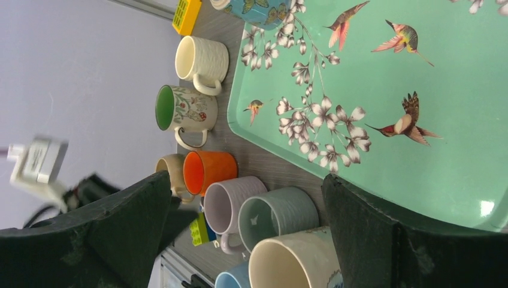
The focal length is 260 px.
Tell me if the gripper is on the right or left side of the grey-green mug located at (277, 213) as shown in the photo. Answer: Left
is the blue mug located at (263, 13) left of my fingertips? Write 1 for yes and 0 for no. Answer: 0
With respect to the picture, does the blue mug located at (263, 13) head down or up to reach the grey-green mug located at (277, 213)? Answer: Down
